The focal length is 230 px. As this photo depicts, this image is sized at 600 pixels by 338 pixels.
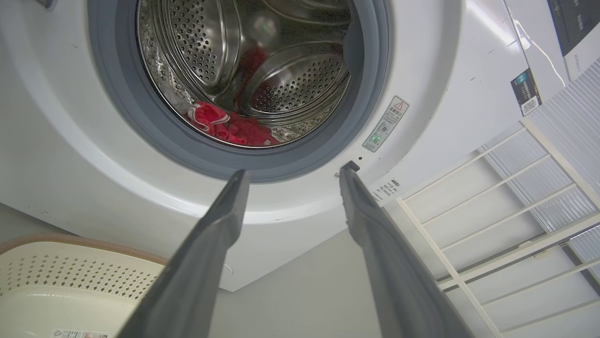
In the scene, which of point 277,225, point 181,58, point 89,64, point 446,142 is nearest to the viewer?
point 89,64

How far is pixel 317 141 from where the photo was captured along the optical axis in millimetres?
348

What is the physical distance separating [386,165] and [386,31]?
18.1cm

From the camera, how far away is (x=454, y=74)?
25.7cm

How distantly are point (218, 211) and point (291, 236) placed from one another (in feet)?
1.189

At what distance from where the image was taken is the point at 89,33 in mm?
234

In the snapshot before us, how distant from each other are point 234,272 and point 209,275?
1.622ft

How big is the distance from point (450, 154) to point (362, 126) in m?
0.137

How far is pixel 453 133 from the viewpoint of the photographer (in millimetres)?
304

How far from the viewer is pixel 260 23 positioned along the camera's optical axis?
568 mm

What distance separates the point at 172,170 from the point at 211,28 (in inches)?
16.34

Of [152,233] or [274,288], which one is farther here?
[274,288]

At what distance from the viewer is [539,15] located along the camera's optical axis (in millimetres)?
225

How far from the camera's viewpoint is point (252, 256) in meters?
0.463

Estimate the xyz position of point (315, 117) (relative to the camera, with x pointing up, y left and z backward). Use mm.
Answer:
(127, -48, -665)

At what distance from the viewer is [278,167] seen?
1.170 feet

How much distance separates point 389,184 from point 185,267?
0.339 meters

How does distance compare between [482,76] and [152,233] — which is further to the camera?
[152,233]

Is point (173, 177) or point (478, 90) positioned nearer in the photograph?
point (478, 90)

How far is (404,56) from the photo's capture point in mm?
261

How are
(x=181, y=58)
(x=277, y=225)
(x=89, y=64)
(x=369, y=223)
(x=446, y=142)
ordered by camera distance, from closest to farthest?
(x=369, y=223)
(x=89, y=64)
(x=446, y=142)
(x=277, y=225)
(x=181, y=58)

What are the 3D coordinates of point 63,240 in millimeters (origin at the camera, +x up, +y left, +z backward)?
(-112, 335, -310)

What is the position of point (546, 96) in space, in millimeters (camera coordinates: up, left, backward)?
(84, -319, -278)
